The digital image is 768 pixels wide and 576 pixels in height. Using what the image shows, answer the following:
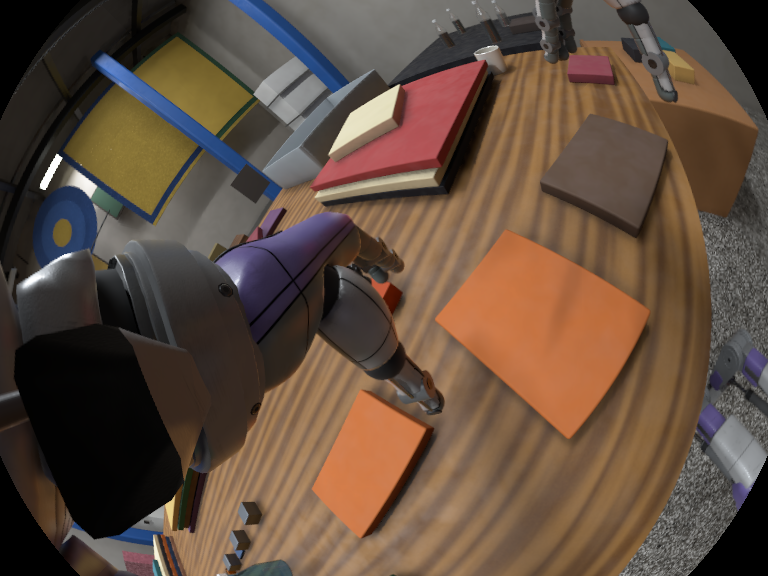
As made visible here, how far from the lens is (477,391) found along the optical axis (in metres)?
0.271

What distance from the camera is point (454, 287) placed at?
35.5 centimetres

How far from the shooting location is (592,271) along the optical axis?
0.784ft

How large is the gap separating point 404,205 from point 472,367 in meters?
0.355

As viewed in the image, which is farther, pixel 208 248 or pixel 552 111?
pixel 208 248

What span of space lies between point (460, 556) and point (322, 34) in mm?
3853

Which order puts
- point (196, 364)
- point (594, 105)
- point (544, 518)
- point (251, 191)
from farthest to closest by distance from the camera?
point (251, 191), point (594, 105), point (544, 518), point (196, 364)

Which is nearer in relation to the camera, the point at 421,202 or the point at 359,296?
the point at 359,296

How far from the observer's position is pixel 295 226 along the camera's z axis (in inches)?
4.01

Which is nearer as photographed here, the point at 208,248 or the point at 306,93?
the point at 306,93

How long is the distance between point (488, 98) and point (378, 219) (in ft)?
1.593

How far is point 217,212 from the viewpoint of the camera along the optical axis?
3451mm

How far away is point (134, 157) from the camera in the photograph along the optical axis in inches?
71.13

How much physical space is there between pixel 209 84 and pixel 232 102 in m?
0.526

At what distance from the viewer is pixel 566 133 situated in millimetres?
333

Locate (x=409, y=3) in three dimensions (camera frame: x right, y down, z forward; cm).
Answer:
(24.4, -271.8, 128.4)

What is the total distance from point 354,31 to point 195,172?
124.39 inches

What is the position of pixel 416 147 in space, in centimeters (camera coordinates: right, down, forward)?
(6.4, -27.7, 44.2)

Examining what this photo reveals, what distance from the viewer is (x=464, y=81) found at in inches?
19.07

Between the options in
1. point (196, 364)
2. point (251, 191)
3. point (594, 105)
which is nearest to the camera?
point (196, 364)

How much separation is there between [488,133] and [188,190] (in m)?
4.396

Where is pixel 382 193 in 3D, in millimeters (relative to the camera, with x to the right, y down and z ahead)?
(-3, -212, 540)

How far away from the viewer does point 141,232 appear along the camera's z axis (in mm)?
2547
